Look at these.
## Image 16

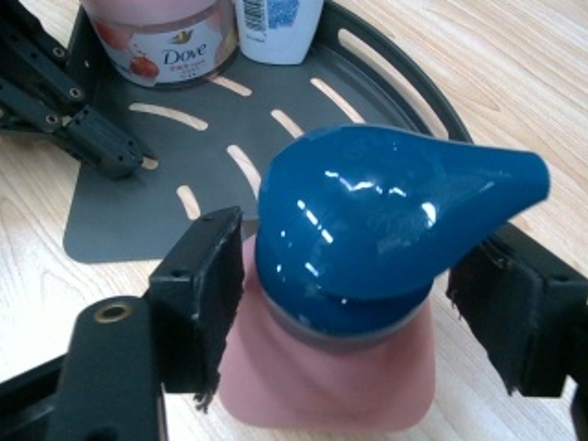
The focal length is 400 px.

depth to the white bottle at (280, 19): 25.1 cm
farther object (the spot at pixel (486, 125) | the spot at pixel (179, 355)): The spot at pixel (486, 125)
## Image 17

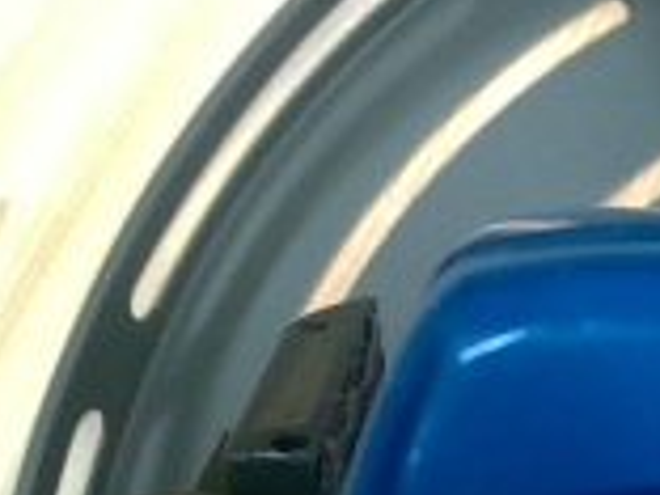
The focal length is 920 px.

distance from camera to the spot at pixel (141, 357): 20.1 cm
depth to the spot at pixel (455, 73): 22.0 cm
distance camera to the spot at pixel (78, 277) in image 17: 22.2 cm
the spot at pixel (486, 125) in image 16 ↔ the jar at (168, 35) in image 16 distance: 20.9 cm
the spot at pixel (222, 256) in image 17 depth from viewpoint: 21.4 cm
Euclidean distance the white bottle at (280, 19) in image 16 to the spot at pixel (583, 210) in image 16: 21.9 cm
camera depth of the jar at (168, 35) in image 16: 23.6 cm
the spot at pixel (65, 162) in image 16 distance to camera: 24.8 cm
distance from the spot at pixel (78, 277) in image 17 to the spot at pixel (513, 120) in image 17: 10.7 cm
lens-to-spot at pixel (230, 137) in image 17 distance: 21.3 cm
